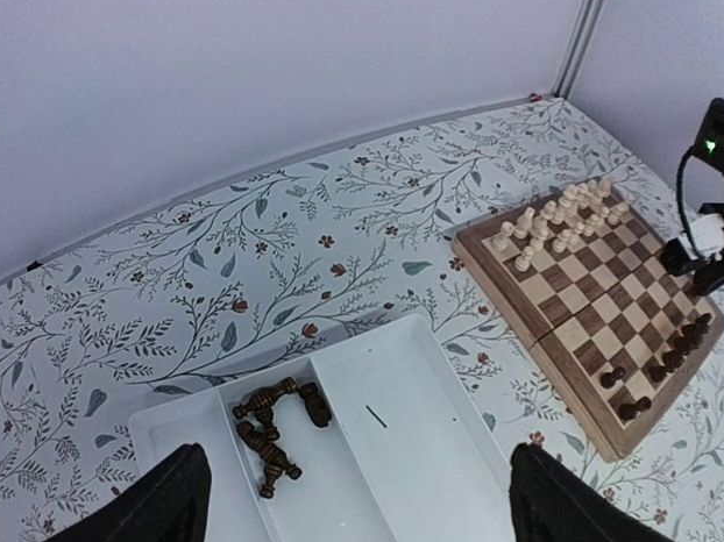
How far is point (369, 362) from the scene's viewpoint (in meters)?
0.347

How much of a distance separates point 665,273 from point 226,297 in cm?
51.9

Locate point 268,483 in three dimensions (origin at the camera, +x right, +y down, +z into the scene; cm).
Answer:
(-7.2, 16.4, 27.2)

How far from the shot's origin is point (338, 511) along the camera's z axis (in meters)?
0.270

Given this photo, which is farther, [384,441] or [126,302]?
[126,302]

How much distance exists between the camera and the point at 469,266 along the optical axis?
0.411m

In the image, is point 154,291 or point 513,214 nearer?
point 154,291

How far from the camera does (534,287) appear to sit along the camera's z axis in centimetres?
37.8

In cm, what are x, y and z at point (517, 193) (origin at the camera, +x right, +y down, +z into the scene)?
(20.7, -10.3, 49.7)

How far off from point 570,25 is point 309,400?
794 mm

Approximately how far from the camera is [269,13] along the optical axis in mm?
361

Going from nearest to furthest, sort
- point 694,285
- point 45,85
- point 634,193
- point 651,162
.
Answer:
point 45,85 < point 694,285 < point 634,193 < point 651,162

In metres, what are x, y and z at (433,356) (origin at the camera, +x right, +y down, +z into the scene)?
(0.062, 0.074, 0.336)

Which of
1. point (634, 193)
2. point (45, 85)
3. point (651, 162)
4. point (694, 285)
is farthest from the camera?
point (651, 162)

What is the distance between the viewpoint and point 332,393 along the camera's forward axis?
1.075 ft

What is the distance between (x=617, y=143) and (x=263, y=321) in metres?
0.686

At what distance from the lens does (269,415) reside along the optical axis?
304 millimetres

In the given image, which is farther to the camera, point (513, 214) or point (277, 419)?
point (513, 214)

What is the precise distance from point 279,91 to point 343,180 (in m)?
0.139

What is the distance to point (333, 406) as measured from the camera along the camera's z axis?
0.322 m

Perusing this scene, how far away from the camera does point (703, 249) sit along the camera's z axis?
300mm

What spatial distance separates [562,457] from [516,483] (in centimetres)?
27.6

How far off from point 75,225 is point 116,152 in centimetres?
11.6
